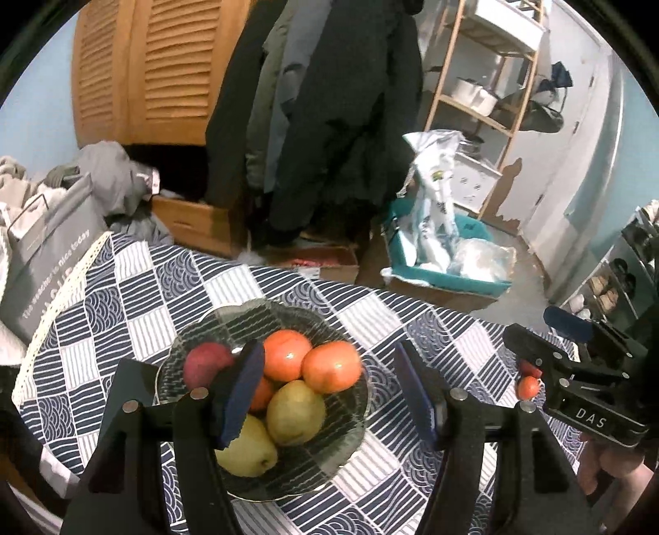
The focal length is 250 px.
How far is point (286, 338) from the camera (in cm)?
28.2
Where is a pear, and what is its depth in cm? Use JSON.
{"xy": [250, 454], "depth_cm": 18.7}
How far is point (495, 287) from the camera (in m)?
0.547
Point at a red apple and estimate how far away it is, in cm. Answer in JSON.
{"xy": [209, 357], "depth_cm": 24.2}
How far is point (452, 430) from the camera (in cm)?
6.1
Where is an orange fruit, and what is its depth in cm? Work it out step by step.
Location: (333, 366)
Edges: (302, 374), (360, 361)
Apparent size = sqrt((360 - 302)^2 + (374 - 361)^2) = 59 px
Real size: about 6.3 cm
Distance from the camera = focal length * real size / apparent size = 250 * 6.3 / 59 = 26.7 cm
